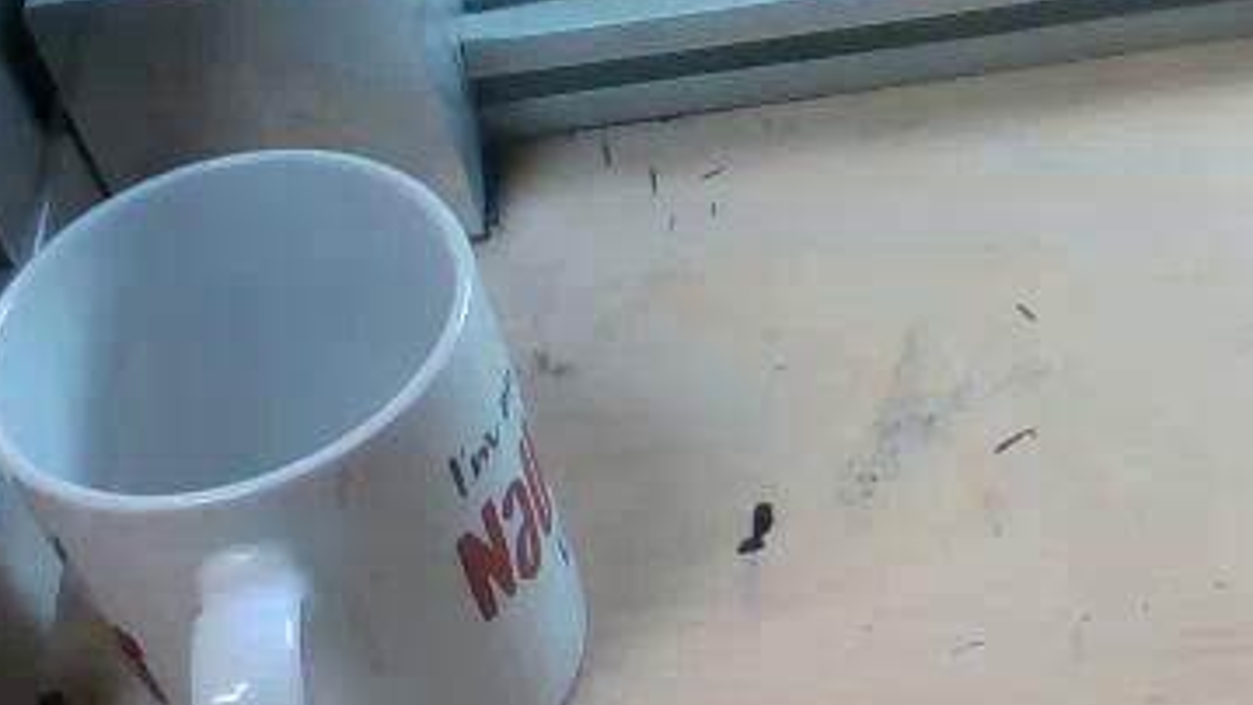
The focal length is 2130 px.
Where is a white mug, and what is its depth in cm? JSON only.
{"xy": [246, 389], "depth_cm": 40.4}
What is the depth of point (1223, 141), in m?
0.490
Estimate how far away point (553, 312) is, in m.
0.477
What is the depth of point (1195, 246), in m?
0.469
